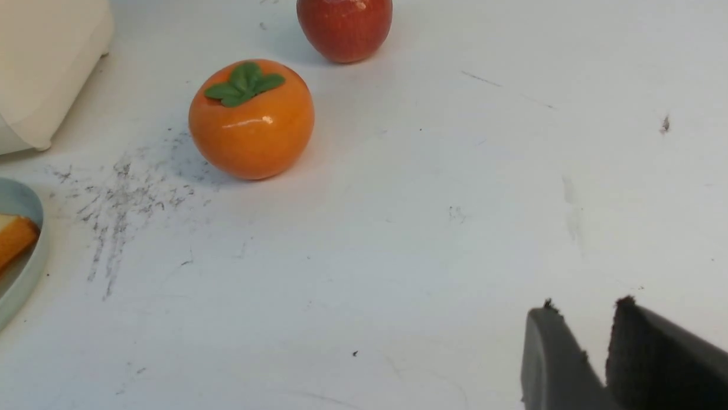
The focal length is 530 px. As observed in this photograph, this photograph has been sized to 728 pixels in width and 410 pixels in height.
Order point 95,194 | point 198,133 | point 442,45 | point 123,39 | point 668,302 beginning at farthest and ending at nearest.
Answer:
point 123,39
point 442,45
point 95,194
point 198,133
point 668,302

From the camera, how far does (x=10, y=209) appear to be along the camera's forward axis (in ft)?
1.23

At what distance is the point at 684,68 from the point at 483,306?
0.846 feet

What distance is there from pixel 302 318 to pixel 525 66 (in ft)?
0.90

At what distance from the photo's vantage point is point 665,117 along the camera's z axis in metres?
0.35

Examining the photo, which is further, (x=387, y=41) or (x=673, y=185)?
(x=387, y=41)

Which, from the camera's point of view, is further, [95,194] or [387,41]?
[387,41]

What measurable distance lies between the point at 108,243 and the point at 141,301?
2.47 inches

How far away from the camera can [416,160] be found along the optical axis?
35.8cm

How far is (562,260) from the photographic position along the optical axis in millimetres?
277

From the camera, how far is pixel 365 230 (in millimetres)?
317

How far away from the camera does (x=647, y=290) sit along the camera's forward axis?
25.6 centimetres

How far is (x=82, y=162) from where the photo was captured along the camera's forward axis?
0.42 m

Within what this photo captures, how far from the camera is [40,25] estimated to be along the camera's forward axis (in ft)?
1.42

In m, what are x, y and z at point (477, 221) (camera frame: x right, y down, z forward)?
(0.066, 0.009, 0.308)

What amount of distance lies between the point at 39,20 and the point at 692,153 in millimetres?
481

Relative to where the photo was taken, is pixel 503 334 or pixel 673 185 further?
pixel 673 185

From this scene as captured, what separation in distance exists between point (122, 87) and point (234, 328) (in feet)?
1.08

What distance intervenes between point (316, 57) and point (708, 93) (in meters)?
0.31

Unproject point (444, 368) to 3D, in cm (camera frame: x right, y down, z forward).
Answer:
(3.7, 7.5, 24.2)

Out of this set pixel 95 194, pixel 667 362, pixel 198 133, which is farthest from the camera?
pixel 95 194

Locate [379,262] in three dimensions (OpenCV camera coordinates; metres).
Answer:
(0.009, 0.032, 0.297)

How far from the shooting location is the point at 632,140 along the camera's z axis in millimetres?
337
